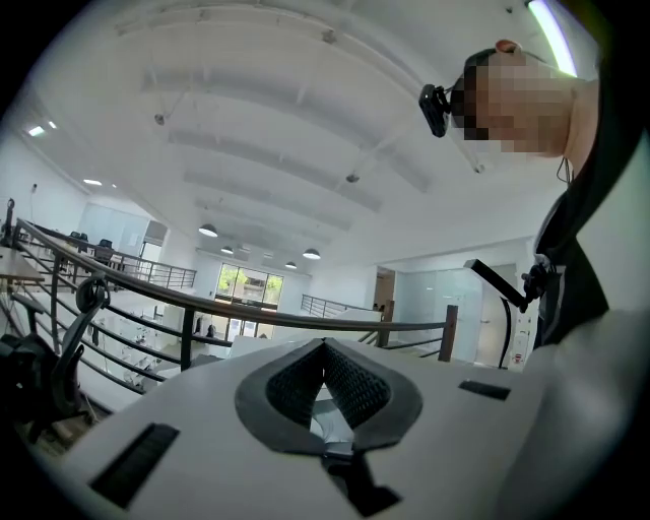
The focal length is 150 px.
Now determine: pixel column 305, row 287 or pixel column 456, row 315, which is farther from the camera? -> pixel column 305, row 287
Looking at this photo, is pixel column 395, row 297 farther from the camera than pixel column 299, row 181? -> yep
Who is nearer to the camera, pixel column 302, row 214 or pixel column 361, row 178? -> pixel column 361, row 178
